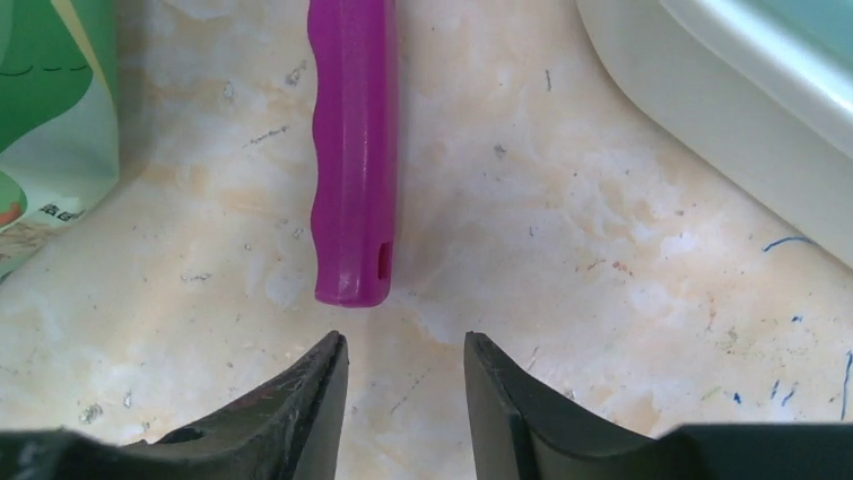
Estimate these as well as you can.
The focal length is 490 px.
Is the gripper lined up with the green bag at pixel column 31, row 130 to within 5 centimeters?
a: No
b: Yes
a
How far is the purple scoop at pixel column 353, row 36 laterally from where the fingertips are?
1.5 centimeters left
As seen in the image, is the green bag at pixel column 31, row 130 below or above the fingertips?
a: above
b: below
a
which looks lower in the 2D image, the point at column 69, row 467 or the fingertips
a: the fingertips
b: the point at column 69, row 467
b
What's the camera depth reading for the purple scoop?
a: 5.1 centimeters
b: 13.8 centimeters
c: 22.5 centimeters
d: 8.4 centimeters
b
